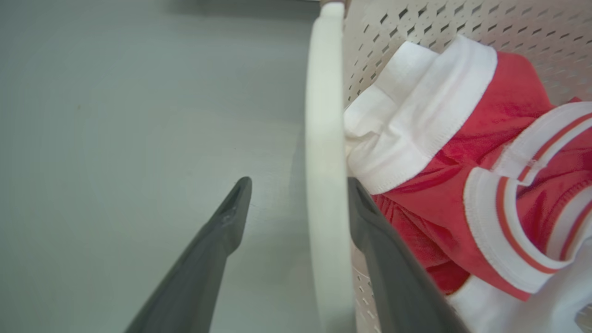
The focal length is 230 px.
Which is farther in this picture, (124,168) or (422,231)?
(124,168)

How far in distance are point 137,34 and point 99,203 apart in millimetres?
200

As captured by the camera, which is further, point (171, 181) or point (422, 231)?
point (171, 181)

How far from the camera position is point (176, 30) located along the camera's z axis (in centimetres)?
25.6

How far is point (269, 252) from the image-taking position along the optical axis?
24.6cm

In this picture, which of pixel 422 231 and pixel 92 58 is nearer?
pixel 422 231

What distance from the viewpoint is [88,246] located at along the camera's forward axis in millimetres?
242

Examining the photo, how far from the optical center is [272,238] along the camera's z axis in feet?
0.810

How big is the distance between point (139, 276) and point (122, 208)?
0.077 meters

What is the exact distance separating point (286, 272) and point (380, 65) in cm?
21.8

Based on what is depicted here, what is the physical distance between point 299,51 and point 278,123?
87 millimetres

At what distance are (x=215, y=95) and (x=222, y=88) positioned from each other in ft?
0.040

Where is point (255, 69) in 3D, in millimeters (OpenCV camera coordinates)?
(-47, -122, 256)

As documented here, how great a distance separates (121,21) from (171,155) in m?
0.174

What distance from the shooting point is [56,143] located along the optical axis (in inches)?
9.83

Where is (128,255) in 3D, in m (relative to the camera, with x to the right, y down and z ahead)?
(-0.184, 0.086, 0.241)

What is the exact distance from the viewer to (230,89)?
0.254m

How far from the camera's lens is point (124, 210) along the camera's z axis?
0.807 feet

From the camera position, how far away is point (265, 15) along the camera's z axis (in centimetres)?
25.7

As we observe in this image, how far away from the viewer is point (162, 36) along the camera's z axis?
25.5 centimetres

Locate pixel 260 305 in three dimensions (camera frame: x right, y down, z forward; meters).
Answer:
(-0.039, 0.139, 0.243)
